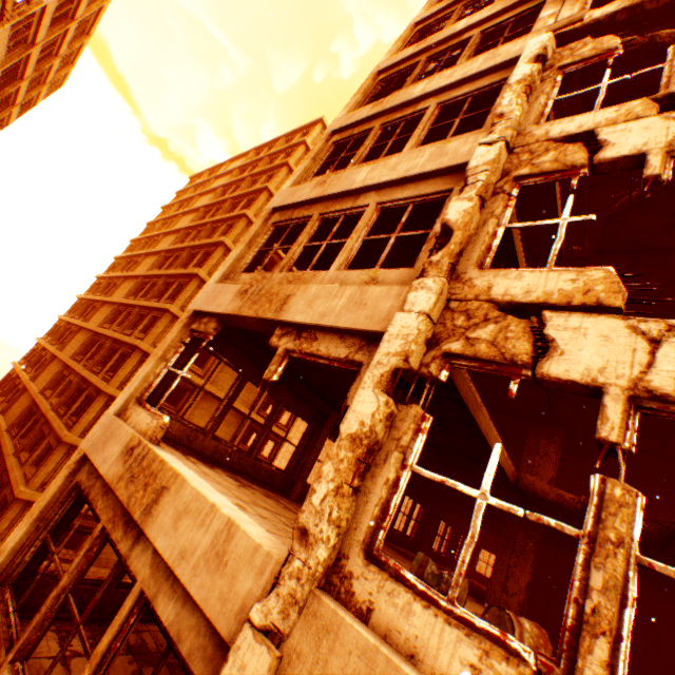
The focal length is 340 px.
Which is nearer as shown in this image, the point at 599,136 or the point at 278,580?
the point at 278,580

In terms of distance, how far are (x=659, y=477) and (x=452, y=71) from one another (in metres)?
13.2

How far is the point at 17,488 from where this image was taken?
1753 cm

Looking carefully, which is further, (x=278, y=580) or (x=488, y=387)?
(x=488, y=387)

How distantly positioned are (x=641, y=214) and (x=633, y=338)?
7.16 meters

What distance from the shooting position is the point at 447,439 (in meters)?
7.10

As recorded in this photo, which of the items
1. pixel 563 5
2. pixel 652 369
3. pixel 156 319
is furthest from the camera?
pixel 156 319

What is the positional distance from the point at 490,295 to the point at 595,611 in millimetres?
2492

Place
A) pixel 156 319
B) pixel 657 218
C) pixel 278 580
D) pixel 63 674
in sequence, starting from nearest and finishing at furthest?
1. pixel 278 580
2. pixel 63 674
3. pixel 657 218
4. pixel 156 319

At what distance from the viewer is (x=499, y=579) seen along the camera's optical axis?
9.66m

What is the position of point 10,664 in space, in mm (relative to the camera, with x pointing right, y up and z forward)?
(-3737, -3737, 3852)

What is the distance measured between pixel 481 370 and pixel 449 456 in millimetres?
5946

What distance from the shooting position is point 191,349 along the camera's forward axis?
6758mm

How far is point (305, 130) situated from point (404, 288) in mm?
33127

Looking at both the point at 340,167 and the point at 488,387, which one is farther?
the point at 488,387

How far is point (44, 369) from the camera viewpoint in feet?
95.3

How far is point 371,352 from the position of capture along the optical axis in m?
3.82

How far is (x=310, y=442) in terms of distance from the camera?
9.57 meters

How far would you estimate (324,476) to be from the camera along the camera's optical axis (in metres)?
2.96

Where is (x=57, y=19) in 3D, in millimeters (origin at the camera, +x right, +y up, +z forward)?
(-15738, 17872, 18969)

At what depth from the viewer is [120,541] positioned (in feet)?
13.4

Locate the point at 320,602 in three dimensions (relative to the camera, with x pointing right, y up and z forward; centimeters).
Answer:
(-13, -193, 246)

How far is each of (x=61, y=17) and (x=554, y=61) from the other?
2809cm
